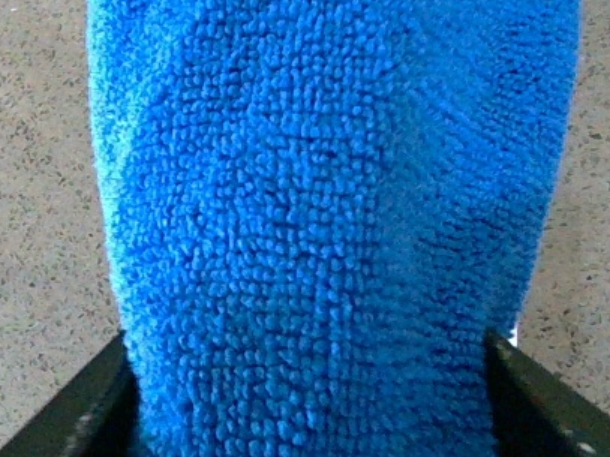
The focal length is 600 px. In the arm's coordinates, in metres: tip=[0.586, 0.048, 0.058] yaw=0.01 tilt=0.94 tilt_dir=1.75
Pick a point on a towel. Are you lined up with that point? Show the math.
Towel: pixel (322, 152)
Going straight down, the gripper lands at: (299, 345)
Offset right in the image ≈ 0.008 m
Offset up in the image ≈ 0.017 m
Image right, in the arm's axes = (cos(yaw), sin(yaw)) = (cos(0.01), sin(0.01)) = (1.000, 0.010)
Image up, in the arm's axes = (-sin(yaw), cos(yaw)) = (-0.010, 1.000)
Move = offset right × image right + offset up × image up = 0.008 × (1.000, 0.010) + 0.017 × (-0.010, 1.000) = (0.008, 0.017) m
New position = tip + move = (0.586, 0.048) + (0.008, 0.017) = (0.594, 0.065) m
Distance to move = √(0.008² + 0.017²) = 0.019 m
Lined up (within 0.02 m)? 0.019 < 0.02, so yes
